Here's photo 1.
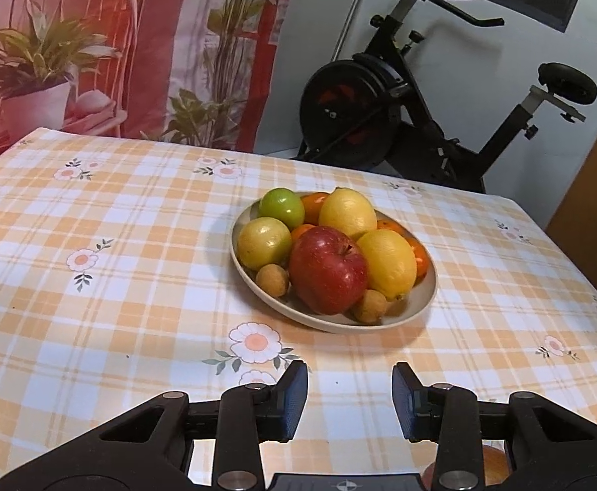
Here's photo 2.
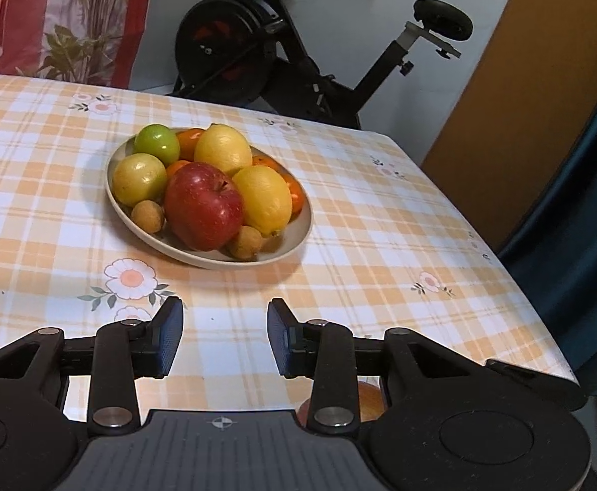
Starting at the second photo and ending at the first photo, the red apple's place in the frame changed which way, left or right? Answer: Right.
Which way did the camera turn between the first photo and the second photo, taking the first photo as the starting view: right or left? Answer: Right.
